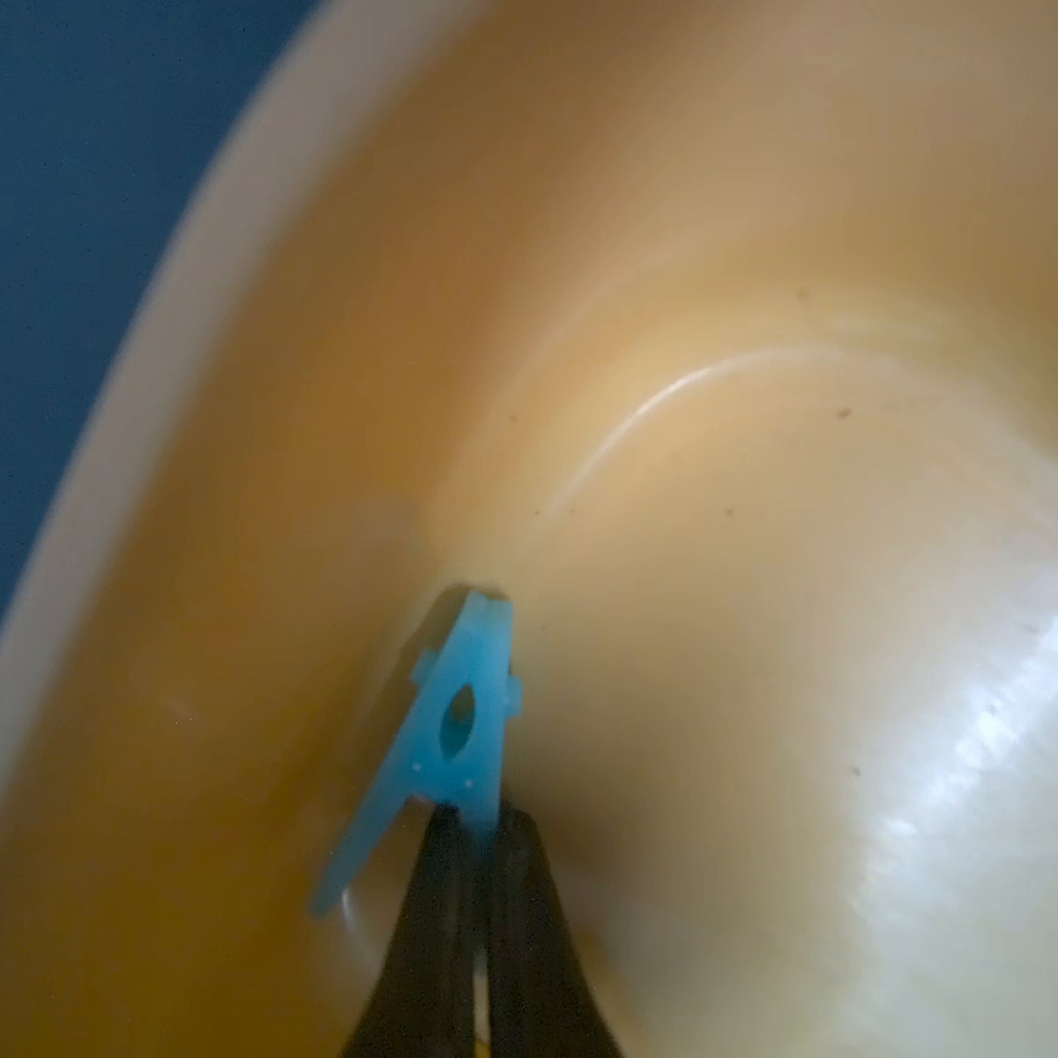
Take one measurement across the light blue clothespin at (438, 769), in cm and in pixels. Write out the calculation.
Actual span ≈ 1.8 cm
Endpoints: (389, 748), (499, 797)
Apparent span = sqrt((499 - 389)^2 + (797 - 748)^2) = 120 px
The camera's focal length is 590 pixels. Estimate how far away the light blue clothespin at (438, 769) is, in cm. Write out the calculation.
Depth = focal length * actual span / apparent span = 590 * 1.8 / 120 = 8.8 cm
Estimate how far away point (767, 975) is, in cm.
8.6
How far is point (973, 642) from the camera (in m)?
0.070
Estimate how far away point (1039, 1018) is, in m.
0.075
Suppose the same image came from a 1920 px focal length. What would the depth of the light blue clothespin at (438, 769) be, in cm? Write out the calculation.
Depth = focal length * actual span / apparent span = 1920 * 1.8 / 120 = 28.8 cm
